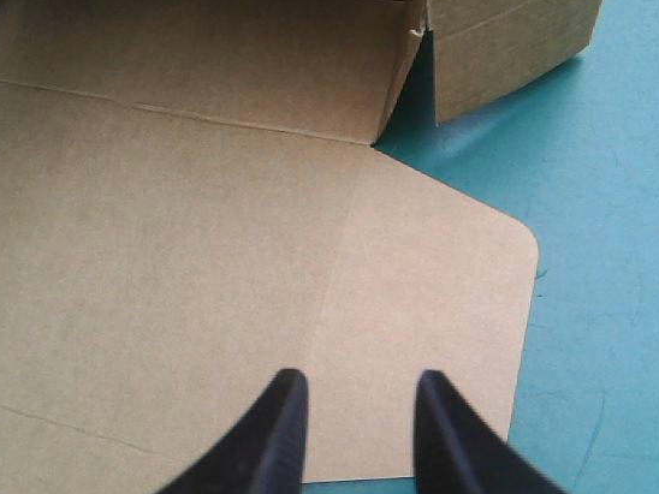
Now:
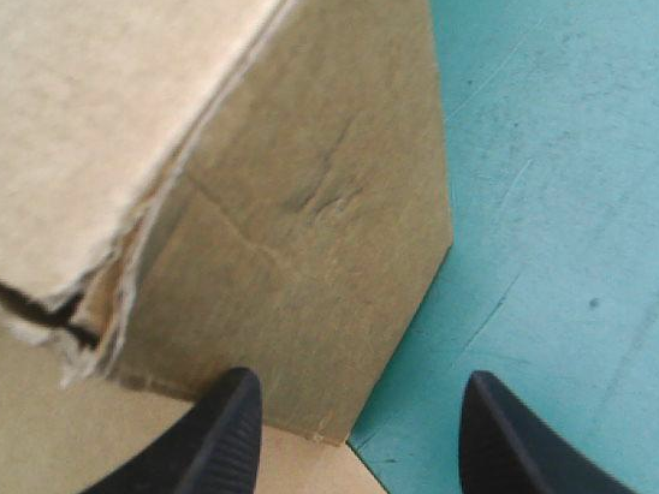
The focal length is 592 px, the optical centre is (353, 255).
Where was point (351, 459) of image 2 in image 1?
[387, 160]
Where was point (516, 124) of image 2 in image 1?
out of view
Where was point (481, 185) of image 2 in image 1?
out of view
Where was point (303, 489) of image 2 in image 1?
[355, 192]
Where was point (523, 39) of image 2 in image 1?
out of view
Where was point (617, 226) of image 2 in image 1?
out of view
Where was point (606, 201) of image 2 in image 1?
out of view
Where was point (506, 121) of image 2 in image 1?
out of view
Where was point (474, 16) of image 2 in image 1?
out of view
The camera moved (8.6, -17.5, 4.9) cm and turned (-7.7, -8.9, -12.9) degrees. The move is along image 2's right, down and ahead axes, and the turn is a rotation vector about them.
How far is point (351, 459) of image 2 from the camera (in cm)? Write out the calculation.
Match in image 1: (387, 160)
Lens distortion: small
With the camera's turn undone = (387, 160) rotated by (7.7, 8.9, 12.9) degrees = (514, 95)
Disparity in y = 95 - 459 = -364 px
Pixels from centre = 95 - 255 = -160 px
Depth = (focal length · move down - pixels from centre · move ahead) / disparity = (592 · (-17.5) - (-160) · 4.9) / (-364) = (-10360 - (-784)) / (-364) = -9576 / (-364) = 26.3 cm
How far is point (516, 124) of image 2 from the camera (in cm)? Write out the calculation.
Match in image 1: out of view, so can't triangulate
Estimated depth ≈ 28.2 cm
